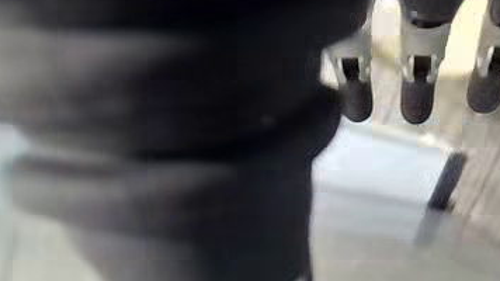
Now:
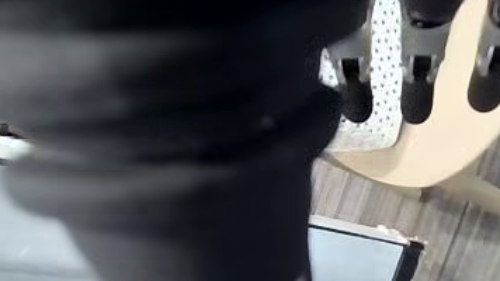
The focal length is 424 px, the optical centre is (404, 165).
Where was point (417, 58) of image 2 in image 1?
on the gripper
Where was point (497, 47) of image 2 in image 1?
on the gripper
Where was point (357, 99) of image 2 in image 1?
on the gripper
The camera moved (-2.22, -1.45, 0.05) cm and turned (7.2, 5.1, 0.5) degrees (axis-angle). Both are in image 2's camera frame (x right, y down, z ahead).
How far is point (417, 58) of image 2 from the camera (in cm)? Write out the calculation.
Same point in image 1: it moves with the camera, so can't triangulate
Estimated depth ≈ 15.4 cm
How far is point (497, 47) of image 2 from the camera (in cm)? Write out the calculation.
Same point in image 1: it moves with the camera, so can't triangulate
Estimated depth ≈ 14.6 cm
